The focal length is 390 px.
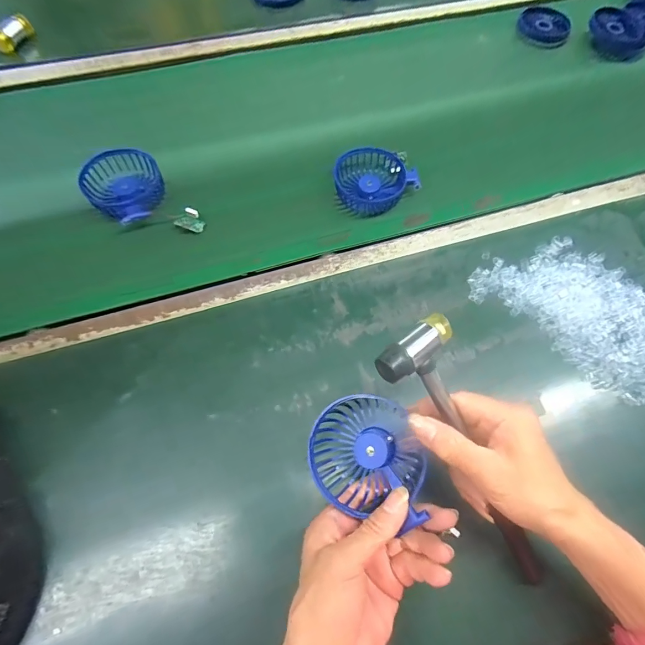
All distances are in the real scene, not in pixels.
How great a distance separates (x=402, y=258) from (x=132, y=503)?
0.360 metres

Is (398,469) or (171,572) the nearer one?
(398,469)

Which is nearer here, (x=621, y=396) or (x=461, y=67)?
(x=621, y=396)

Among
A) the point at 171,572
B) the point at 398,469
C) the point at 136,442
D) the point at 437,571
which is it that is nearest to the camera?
the point at 437,571

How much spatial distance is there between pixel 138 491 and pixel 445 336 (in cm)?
29.8

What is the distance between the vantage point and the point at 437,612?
1.000ft

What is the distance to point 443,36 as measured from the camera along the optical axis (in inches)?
25.96

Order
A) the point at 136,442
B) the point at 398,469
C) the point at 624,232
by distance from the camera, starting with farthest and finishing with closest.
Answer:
the point at 624,232
the point at 136,442
the point at 398,469

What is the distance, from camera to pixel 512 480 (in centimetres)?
23.4

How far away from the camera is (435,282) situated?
1.400ft

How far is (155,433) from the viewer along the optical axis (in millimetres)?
374

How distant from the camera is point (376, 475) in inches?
11.96

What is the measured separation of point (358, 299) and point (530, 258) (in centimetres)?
21.2

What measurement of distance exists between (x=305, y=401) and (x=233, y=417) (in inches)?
2.77

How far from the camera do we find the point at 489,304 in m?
0.426

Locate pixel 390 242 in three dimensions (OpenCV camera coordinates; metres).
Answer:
(0.084, -0.095, 0.474)

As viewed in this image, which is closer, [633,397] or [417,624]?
[417,624]

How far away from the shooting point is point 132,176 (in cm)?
51.2

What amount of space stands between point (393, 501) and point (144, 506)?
0.742 feet

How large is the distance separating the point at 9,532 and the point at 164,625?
14.0 cm

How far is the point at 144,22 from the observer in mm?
888

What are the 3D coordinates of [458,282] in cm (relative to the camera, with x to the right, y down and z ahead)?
(15.5, -4.4, 43.4)

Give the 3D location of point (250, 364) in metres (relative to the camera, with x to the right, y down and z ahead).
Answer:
(-0.070, 0.044, 0.397)
